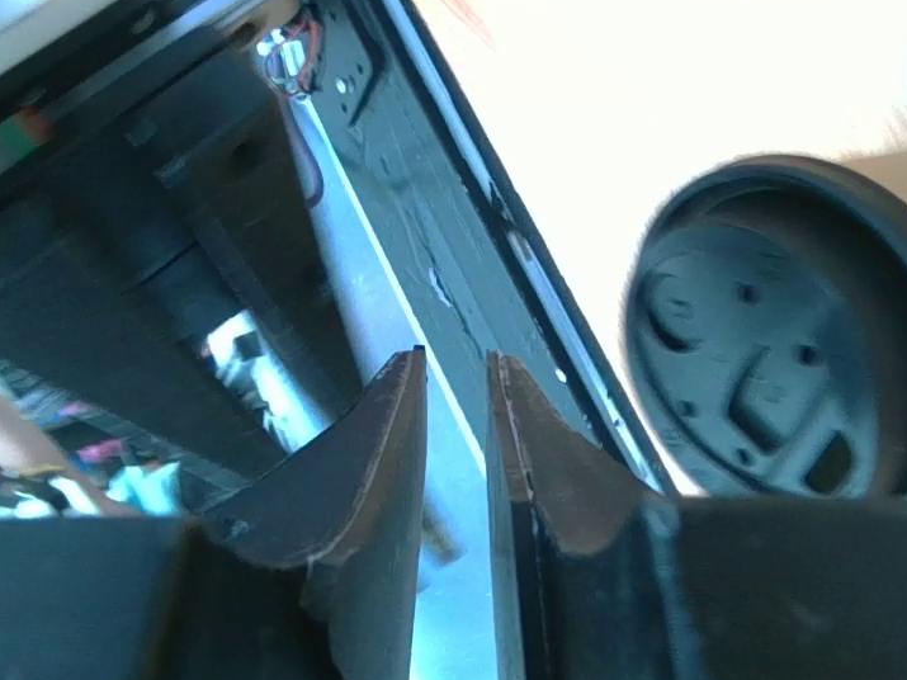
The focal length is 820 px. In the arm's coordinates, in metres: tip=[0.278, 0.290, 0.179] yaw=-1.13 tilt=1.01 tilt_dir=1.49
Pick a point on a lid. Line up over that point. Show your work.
Lid: pixel (798, 344)
Going straight down, the gripper lands at: (687, 277)
Gap right in the picture ≈ 0.028 m
Gap up in the picture ≈ -0.003 m
Picture right, in the arm's axes = (cos(yaw), sin(yaw)) = (cos(-1.13), sin(-1.13)) = (0.427, -0.904)
Picture up, in the arm's axes = (-sin(yaw), cos(yaw)) = (0.904, 0.427)
Move = gap right × picture right + gap up × picture up = 0.028 × (0.427, -0.904) + (-0.003) × (0.904, 0.427) = (0.009, -0.027) m
Target = tip + move = (0.278, 0.290) + (0.009, -0.027) = (0.287, 0.263) m
Distance to move = √(0.009² + (-0.027)²) = 0.028 m
Lined up to begin with (within 0.02 m)? 0.028 ≥ 0.02, so no
